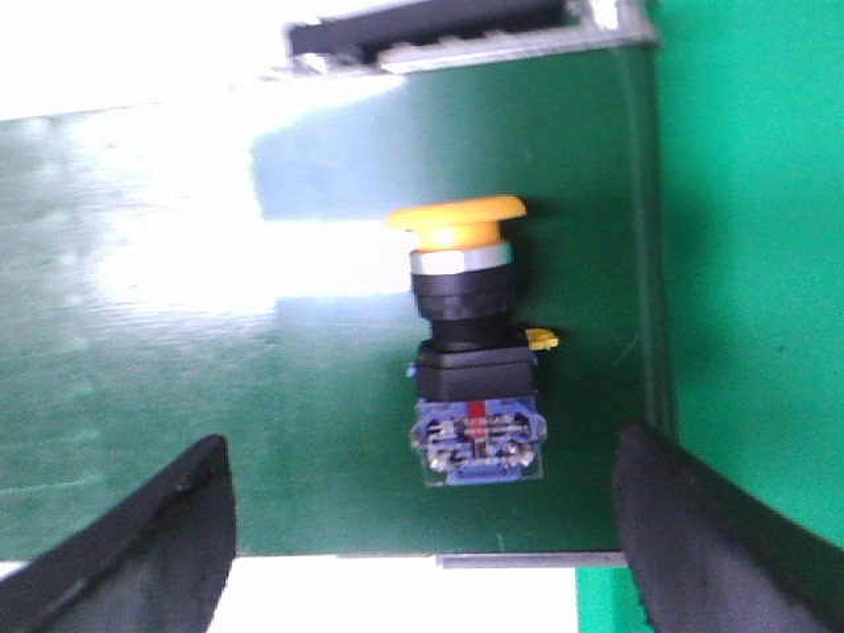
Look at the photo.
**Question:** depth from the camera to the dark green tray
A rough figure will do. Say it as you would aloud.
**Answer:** Two hundred five millimetres

